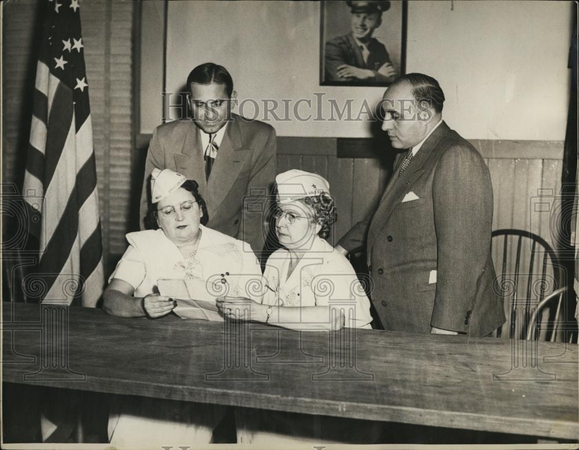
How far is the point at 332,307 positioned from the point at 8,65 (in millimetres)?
3351

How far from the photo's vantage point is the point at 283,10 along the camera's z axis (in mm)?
3760

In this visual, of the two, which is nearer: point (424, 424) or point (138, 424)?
point (424, 424)

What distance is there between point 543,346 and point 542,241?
1.87 metres

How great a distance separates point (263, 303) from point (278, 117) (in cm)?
204

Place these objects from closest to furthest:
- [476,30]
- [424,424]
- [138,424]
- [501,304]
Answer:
[424,424], [138,424], [501,304], [476,30]

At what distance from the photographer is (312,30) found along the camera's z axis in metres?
3.76

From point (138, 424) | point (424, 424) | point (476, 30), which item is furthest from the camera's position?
point (476, 30)

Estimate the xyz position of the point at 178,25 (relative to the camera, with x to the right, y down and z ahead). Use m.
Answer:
(-0.79, -1.41, 3.83)

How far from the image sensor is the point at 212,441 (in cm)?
220

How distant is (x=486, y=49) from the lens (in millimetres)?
3602

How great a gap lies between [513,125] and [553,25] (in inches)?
26.4

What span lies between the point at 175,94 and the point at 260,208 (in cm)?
156

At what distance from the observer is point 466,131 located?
3.73 m

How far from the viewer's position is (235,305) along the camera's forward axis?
2.08 m

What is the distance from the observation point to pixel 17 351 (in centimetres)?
191

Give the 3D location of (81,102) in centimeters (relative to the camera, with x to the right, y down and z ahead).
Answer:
(-121, -72, 316)

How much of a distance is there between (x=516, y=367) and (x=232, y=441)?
137 centimetres

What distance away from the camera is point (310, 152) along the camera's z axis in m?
3.87

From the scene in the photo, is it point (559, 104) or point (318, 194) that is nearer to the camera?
point (318, 194)

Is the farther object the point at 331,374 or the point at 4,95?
the point at 4,95

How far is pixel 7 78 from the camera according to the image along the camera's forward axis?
4.05 meters

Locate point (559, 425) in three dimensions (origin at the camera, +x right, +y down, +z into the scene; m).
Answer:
(0.72, 0.53, 1.44)
